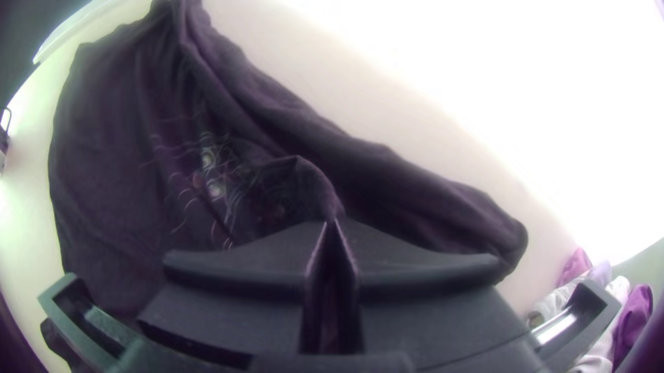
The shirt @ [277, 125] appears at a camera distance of 0.180 metres.
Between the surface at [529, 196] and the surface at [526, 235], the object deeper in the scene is the surface at [529, 196].
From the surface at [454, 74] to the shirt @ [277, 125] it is 0.302 metres.
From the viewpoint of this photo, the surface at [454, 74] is 0.331 metres away.
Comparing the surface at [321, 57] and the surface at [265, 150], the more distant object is the surface at [321, 57].
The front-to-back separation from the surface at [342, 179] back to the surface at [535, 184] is 0.083 metres.
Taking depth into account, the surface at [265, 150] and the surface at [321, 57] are 0.159 metres apart.
